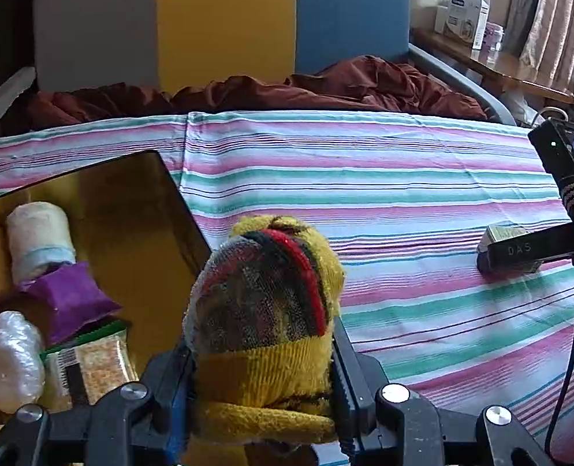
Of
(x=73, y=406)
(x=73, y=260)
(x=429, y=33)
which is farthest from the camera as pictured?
(x=429, y=33)

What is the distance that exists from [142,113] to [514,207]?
0.545m

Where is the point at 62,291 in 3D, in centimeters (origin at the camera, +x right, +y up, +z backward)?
(-14.5, -3.9, -19.4)

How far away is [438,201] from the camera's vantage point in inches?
14.30

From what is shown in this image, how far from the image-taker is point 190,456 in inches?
6.46

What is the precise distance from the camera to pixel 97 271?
250 millimetres

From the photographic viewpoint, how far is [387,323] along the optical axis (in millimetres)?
240

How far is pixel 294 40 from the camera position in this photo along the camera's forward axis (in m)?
0.876

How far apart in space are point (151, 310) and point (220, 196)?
143 mm

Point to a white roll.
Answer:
(40, 240)

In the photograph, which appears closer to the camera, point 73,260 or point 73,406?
point 73,406

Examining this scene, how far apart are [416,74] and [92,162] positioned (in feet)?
2.340

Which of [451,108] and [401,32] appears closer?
[451,108]

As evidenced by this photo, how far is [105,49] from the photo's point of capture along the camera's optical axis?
770mm

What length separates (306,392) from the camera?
8.2 cm

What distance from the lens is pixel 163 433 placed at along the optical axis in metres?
0.064

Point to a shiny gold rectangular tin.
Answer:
(161, 197)

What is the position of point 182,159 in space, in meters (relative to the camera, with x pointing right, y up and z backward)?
(-0.113, 0.080, -0.368)

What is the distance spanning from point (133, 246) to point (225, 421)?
230mm
